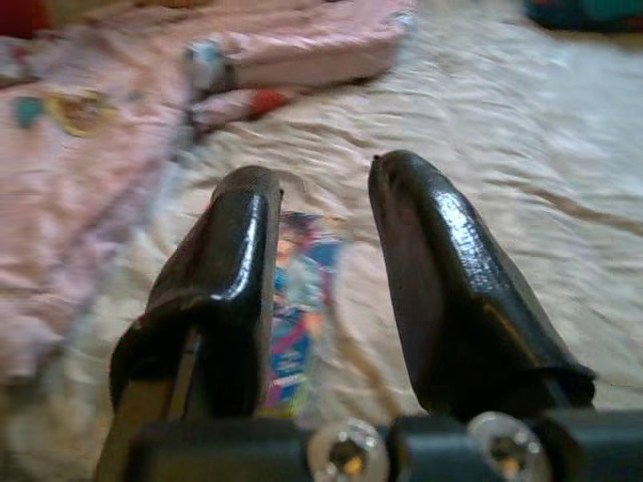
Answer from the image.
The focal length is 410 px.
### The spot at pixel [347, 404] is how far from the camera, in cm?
Approximately 31 cm.

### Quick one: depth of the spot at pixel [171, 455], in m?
Approximately 0.05 m.

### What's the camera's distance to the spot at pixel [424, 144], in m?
Approximately 0.57 m.

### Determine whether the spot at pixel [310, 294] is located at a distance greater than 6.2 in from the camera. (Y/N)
Y.

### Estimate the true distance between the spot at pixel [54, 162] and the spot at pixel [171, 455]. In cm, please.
Approximately 45 cm.

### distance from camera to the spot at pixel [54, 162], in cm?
Approximately 41 cm.

